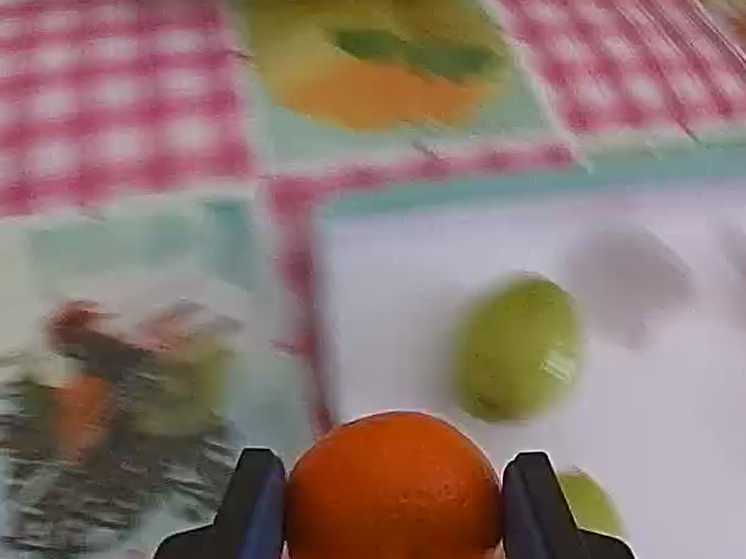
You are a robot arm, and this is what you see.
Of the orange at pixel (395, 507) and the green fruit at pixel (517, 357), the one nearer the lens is the orange.
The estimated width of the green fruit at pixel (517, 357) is 0.04 m.
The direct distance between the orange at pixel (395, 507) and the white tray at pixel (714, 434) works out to 0.17 m.
